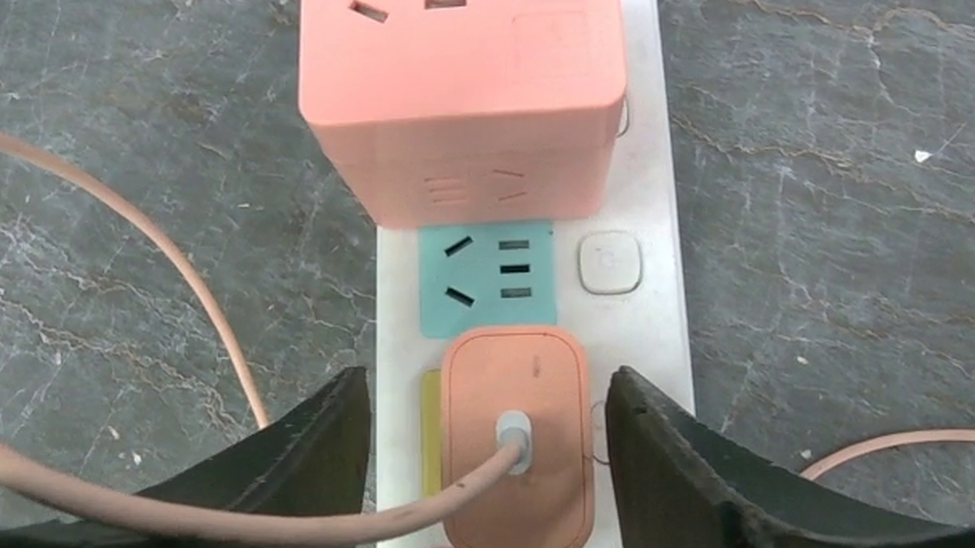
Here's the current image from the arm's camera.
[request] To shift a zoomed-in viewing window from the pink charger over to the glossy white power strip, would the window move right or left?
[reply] right
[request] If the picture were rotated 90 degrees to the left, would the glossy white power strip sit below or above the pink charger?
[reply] above
